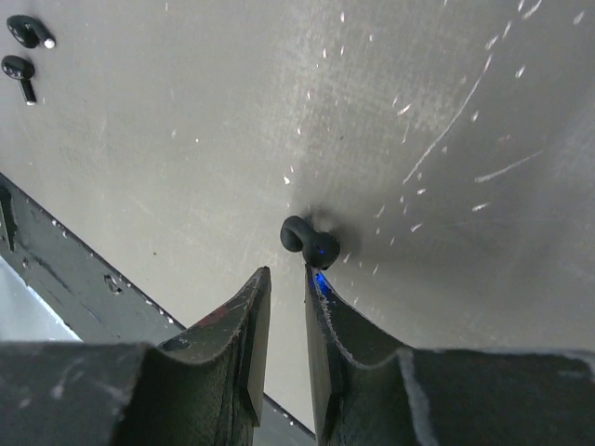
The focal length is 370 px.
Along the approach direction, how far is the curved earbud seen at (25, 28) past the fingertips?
154 millimetres
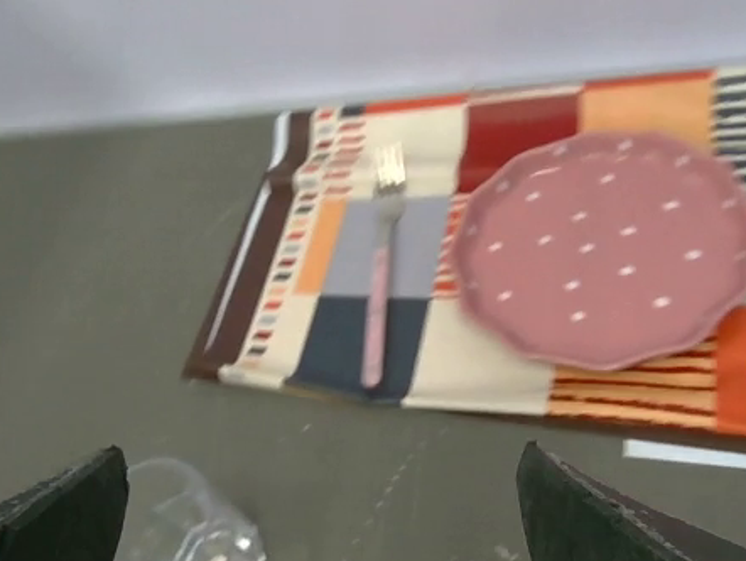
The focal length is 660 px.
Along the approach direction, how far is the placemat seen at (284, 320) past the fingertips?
290 millimetres
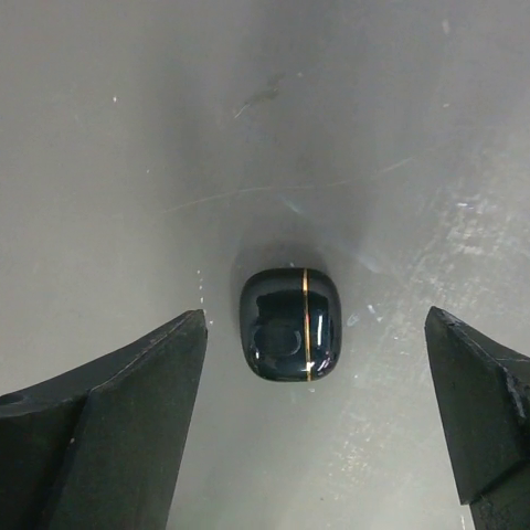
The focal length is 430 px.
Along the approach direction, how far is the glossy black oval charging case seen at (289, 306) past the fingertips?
20 millimetres
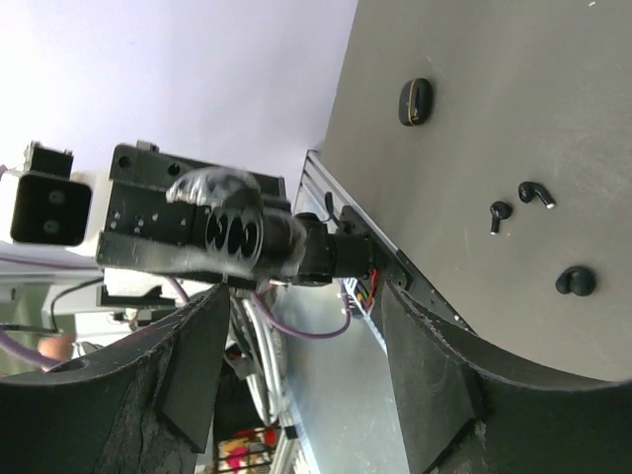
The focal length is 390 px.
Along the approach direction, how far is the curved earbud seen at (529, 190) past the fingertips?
156 millimetres
